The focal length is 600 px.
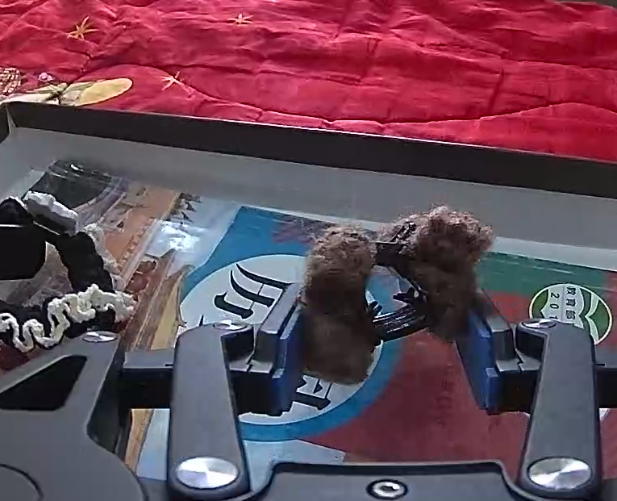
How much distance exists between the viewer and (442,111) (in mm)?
312

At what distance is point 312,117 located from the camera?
314 mm

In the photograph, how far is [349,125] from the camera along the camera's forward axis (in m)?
0.305

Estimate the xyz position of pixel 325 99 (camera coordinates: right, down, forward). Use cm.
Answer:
(0.9, -8.4, 32.8)

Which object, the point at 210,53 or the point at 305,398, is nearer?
the point at 305,398

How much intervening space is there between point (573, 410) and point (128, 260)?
19.1cm

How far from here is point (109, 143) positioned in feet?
0.860

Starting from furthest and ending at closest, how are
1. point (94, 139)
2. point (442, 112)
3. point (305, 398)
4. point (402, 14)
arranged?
1. point (402, 14)
2. point (442, 112)
3. point (94, 139)
4. point (305, 398)

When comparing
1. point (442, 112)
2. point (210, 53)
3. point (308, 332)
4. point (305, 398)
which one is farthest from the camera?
point (210, 53)

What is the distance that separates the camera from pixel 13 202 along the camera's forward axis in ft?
0.648

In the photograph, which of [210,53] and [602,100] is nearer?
[602,100]

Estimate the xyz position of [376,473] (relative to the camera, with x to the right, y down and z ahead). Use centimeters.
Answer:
(0.7, 2.4, 6.1)

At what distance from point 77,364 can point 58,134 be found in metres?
0.215

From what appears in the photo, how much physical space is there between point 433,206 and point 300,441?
107mm

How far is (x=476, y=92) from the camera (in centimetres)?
32.3

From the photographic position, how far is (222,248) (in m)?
0.232

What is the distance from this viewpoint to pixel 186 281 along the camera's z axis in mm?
220

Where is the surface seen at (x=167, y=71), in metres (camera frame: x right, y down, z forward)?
(-0.095, -0.115, 0.378)

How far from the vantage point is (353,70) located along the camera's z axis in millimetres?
351

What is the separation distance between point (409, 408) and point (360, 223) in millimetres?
86

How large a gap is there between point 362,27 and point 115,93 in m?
0.177

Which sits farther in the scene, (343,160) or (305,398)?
(343,160)

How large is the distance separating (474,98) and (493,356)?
0.250 m
